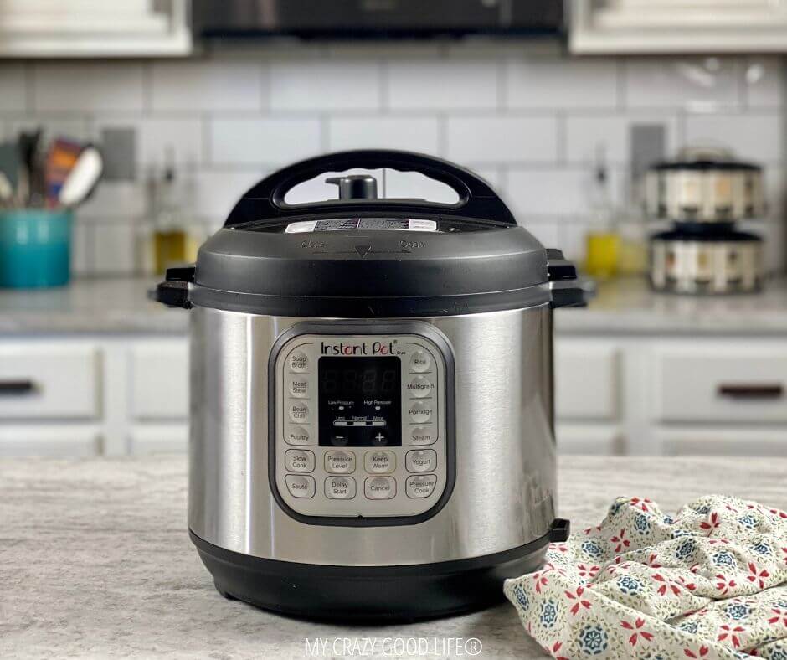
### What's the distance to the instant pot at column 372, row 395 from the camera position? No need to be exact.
roughly 113 cm

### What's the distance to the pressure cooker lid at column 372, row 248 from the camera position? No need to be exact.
roughly 113 cm

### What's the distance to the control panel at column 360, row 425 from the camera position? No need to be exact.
roughly 113 cm

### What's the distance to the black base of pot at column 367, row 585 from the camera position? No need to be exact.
roughly 115 cm

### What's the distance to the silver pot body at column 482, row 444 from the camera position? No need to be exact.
roughly 115 cm

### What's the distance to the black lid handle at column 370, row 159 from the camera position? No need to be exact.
roughly 125 cm

